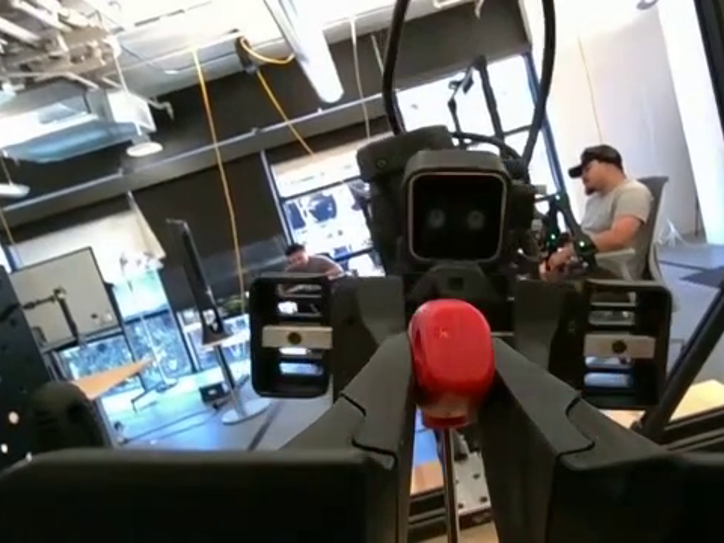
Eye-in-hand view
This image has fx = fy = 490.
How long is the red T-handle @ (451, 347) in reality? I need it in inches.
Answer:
Probably 1.0 in.
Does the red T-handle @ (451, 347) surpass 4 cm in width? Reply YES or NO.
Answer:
NO
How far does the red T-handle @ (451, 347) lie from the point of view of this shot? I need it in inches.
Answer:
Roughly 3.5 in.
